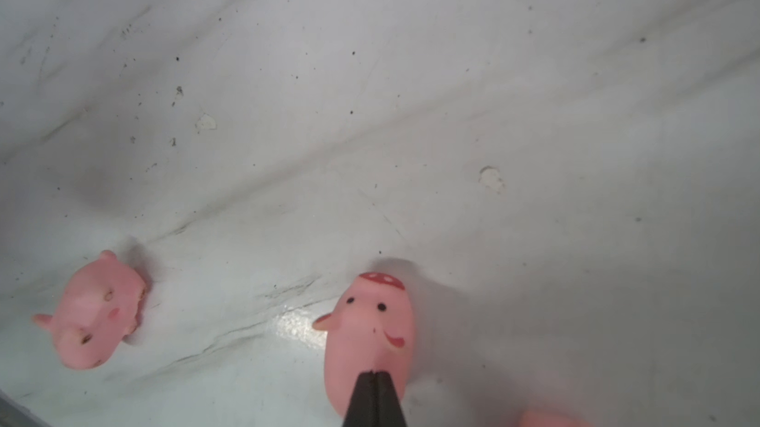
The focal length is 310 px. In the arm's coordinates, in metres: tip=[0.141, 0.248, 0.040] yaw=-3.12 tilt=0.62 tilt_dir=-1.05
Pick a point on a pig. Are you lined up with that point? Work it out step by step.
Pig: at (366, 329)
Spot straight below the gripper: (391, 353)
Error right in the picture ≈ -0.003 m
Error up in the picture ≈ 0.015 m
Picture right, in the arm's axes = (cos(yaw), sin(yaw)) = (cos(-3.12), sin(-3.12)) = (-1.000, -0.022)
Picture up, in the arm's axes = (-sin(yaw), cos(yaw)) = (0.022, -1.000)
Move = error right × picture right + error up × picture up = -0.003 × (-1.000, -0.022) + 0.015 × (0.022, -1.000) = (0.003, -0.015) m
Target = tip + move = (0.141, 0.248) + (0.003, -0.015) = (0.144, 0.233) m
Distance to move = √(0.003² + (-0.015)²) = 0.015 m
Lined up (within 0.02 m)? 0.015 < 0.02, so yes
